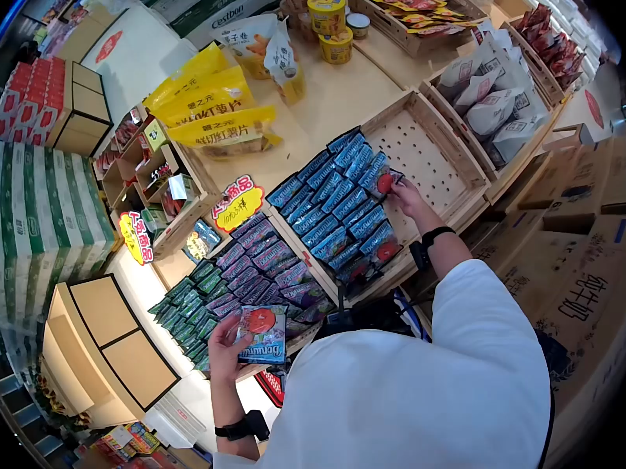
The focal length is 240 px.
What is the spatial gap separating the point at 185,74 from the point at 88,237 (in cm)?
134.2

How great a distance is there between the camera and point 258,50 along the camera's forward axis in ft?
1.865

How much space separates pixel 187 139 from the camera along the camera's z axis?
0.588 metres

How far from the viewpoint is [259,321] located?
1.549 feet

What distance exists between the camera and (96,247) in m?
1.172

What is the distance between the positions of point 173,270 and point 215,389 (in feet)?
1.907

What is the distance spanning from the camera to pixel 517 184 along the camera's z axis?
77.9 cm

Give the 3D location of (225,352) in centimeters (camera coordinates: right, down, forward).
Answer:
(-17.2, 23.6, 41.2)

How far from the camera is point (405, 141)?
0.701 m

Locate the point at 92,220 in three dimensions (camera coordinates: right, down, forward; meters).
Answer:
(-1.574, -0.095, 1.173)

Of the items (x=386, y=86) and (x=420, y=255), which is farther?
(x=386, y=86)

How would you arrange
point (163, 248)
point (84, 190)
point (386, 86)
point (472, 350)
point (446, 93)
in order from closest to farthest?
point (472, 350) < point (446, 93) < point (386, 86) < point (163, 248) < point (84, 190)

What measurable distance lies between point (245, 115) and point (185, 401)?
2.270m

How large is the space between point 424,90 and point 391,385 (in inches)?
30.81

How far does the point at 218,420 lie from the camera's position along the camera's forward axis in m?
0.344

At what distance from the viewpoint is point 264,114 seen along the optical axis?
57.1cm

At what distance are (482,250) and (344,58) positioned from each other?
32.45 inches

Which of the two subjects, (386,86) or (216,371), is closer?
(216,371)

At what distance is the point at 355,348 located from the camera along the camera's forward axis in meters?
0.368

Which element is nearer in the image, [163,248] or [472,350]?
[472,350]

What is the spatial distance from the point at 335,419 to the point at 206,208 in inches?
28.74

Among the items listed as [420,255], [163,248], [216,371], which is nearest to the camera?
[216,371]

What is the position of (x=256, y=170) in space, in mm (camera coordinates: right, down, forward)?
(-188, -217, 776)
